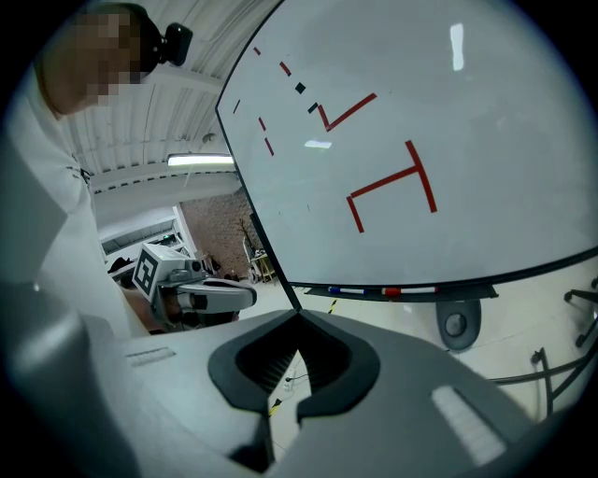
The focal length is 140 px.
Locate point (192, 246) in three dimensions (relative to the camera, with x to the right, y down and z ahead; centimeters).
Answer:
(-434.7, 33.0, 493.8)

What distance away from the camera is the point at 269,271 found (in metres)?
3.086

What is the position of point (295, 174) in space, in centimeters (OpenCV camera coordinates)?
(-1.0, -16.3, 34.0)

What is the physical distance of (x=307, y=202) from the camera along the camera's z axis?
13.75 inches

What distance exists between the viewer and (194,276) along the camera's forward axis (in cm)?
19.3

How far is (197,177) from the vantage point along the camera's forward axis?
2383 mm

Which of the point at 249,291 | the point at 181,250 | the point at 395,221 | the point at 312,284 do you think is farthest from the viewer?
the point at 181,250

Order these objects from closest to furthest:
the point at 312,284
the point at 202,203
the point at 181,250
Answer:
the point at 312,284, the point at 181,250, the point at 202,203

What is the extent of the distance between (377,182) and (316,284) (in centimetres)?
33.9

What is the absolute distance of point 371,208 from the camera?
252 mm

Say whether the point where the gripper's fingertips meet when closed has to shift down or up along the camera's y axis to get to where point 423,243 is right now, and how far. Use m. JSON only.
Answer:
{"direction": "up", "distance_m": 0.044}

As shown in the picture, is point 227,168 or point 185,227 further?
point 185,227

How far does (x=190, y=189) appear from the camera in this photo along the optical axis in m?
2.266

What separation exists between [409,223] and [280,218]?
345 mm

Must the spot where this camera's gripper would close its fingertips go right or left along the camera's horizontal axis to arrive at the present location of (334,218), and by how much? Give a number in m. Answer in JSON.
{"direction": "right", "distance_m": 0.087}

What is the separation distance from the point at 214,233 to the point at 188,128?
3.418 metres

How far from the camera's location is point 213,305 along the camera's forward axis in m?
0.151

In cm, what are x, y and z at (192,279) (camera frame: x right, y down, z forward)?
(-16.7, 6.5, 18.5)

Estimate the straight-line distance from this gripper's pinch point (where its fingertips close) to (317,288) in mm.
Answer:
355

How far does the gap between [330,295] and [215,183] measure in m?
3.299

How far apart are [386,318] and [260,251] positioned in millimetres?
2851

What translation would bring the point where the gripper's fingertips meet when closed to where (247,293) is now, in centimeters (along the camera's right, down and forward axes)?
(-6.2, 2.0, 6.4)

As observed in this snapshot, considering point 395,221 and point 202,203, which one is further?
point 202,203

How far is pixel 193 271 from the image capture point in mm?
193

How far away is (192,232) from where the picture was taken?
16.297 feet

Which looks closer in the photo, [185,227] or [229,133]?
[229,133]

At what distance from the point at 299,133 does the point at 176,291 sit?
0.381 metres
